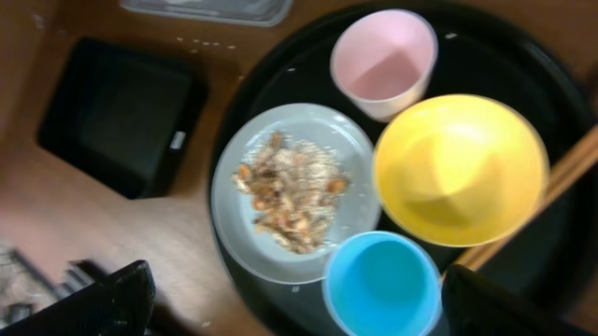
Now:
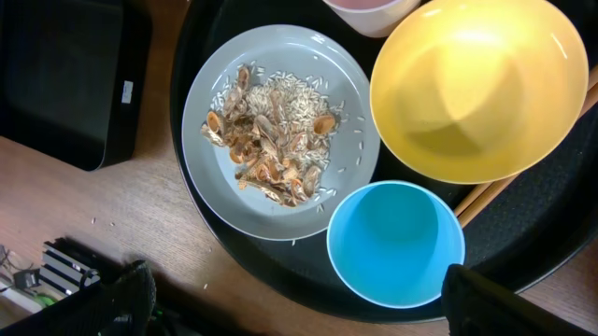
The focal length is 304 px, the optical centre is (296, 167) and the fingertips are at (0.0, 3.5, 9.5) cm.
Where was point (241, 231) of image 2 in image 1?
[250, 271]
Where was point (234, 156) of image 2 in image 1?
[255, 203]
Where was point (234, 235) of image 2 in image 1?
[243, 275]
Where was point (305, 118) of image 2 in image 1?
[319, 178]
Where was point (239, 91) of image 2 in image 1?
[268, 150]
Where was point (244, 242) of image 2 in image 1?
[251, 283]
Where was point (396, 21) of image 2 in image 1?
[398, 111]
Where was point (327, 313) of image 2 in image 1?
out of view
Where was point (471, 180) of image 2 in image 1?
[457, 243]
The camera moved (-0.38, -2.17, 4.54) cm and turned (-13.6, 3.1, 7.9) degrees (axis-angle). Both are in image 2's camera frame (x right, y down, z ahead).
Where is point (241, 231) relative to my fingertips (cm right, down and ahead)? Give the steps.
Same point in image 1: (250, 271)
Lens distortion: small
Without the rotation = (250, 271) rotated by (13.6, -3.1, -7.9) degrees = (245, 202)
Parallax in y = 202 - 231 = -29 px
Pixels from centre = 202 - 167 = 35 px
Depth = (focal length · move down - pixels from centre · move ahead) / parallax = (304 · (-2.17) - 35 · 4.54) / (-29) = (-659.68 - 158.9) / (-29) = -818.58 / (-29) = 28.2 cm
Right of the camera = (x - centre x) · depth / focal length = (241 - 296) · 28.2 / 304 = -5.1 cm
Down from the camera = (y - centre y) · depth / focal length = (231 - 167) · 28.2 / 304 = 5.9 cm
Offset = (right, down, depth) - fingertips = (-5.1, 5.9, 28.2) - (0.0, 3.5, 9.5) = (-5.1, 2.4, 18.7) cm
If I closed now, would that point be between the fingertips? no
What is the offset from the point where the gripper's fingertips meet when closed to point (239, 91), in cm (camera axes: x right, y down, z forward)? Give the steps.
Same point in image 1: (268, 150)
Lens distortion: small, but the point shifts too little to triangulate reliably
Depth ≈ 28.5 cm
Right of the camera = (x - centre x) · depth / focal length = (239 - 296) · 28.5 / 304 = -5.3 cm
Down from the camera = (y - centre y) · depth / focal length = (91 - 167) · 28.5 / 304 = -7.1 cm
Offset = (right, down, depth) - fingertips = (-5.3, -7.1, 28.5) - (0.0, 3.5, 9.5) = (-5.3, -10.6, 19.0) cm
If I closed now, would that point be between the fingertips? no
